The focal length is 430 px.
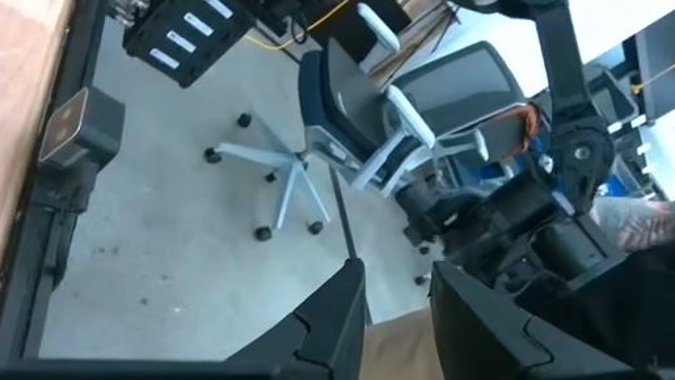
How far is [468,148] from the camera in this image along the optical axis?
2770mm

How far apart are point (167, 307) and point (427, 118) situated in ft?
4.061

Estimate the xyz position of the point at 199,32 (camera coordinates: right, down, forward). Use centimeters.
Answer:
(-21.4, -24.7, 68.0)

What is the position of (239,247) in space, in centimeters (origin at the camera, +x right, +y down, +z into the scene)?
(-37.3, 21.9, 163.3)

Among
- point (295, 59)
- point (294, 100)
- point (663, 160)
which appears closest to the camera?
point (294, 100)

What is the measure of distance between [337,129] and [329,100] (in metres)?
0.106

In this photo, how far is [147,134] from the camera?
1566 mm

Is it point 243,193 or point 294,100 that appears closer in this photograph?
point 243,193

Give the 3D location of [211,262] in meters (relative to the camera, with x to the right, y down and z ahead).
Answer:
(-0.435, 0.254, 1.486)

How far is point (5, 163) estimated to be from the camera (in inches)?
10.66

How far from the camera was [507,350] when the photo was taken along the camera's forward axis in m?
0.061

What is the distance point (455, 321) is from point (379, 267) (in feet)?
8.045

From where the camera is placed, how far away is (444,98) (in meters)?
1.858

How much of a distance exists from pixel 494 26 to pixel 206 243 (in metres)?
2.782

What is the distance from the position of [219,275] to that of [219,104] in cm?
89.8

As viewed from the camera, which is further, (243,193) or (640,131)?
(640,131)

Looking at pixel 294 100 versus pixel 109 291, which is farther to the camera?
pixel 294 100

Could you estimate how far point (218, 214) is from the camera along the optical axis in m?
1.638

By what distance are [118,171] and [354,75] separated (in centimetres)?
101.7

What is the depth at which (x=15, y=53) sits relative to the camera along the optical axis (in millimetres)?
317

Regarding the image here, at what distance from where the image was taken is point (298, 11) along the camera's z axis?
701 mm

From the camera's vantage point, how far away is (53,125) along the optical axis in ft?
0.928

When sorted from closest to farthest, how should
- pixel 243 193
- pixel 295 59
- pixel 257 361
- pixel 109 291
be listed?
pixel 257 361 < pixel 109 291 < pixel 243 193 < pixel 295 59
